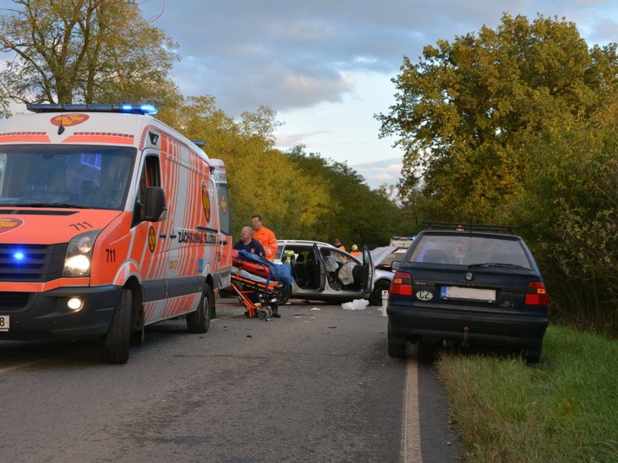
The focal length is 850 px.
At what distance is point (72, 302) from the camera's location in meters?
8.24

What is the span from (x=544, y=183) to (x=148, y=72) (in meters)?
21.6

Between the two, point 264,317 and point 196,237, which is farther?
point 264,317

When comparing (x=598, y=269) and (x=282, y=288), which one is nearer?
(x=598, y=269)

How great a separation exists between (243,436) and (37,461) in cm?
151

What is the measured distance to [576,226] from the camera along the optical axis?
48.1 feet

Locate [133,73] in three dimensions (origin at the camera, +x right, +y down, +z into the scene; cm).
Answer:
(-702, -636, 3410)

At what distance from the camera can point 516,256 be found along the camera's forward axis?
10.3 m

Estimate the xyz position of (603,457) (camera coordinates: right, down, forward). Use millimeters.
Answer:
(1746, 1343, 5098)

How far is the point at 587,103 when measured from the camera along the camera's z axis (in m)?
28.3

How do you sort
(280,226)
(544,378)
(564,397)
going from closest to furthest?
(564,397) < (544,378) < (280,226)

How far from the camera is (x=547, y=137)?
19.2m

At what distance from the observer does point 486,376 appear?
8325 mm

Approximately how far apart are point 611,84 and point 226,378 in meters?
34.3

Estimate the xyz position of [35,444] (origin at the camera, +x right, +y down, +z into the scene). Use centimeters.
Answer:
(-177, 138, 545)

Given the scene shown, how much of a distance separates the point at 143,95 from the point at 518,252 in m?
26.0

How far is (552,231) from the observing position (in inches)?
675

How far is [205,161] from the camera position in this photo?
1401cm

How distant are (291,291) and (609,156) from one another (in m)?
9.42

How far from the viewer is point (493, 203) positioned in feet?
128

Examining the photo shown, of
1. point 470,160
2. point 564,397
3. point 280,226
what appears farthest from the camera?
point 280,226

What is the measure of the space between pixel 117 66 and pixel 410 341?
1021 inches
